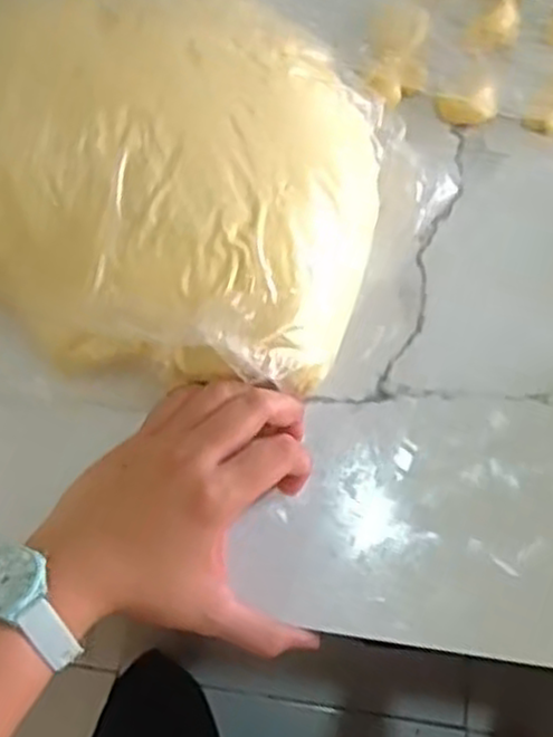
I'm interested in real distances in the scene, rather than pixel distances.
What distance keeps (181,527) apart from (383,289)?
0.541ft

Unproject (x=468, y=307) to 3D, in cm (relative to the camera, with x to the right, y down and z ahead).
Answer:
(9.9, -3.2, 43.5)

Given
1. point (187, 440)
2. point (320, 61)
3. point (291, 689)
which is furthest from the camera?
point (291, 689)

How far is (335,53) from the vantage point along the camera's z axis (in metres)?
0.427

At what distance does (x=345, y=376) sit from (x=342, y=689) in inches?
33.05

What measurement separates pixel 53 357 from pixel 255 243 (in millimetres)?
114

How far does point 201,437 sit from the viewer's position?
365 millimetres

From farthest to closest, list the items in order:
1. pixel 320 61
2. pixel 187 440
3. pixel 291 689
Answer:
pixel 291 689 → pixel 320 61 → pixel 187 440

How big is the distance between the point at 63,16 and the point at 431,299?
0.771ft

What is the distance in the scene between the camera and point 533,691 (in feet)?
3.752

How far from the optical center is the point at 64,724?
107.9cm

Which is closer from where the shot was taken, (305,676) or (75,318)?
(75,318)

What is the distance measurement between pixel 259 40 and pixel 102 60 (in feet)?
0.257

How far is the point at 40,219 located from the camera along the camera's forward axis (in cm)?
37.0

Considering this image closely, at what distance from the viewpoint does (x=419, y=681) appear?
3.758ft

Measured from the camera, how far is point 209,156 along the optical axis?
0.375 meters

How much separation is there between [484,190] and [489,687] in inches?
35.43

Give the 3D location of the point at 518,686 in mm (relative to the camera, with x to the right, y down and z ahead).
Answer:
(327, 433, 1150)

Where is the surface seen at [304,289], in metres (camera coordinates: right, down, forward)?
(0.012, -0.036, 0.378)

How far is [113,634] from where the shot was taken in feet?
3.717

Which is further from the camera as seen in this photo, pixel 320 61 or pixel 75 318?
pixel 320 61

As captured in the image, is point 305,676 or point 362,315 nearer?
point 362,315

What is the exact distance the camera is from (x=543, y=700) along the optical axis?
1.139m
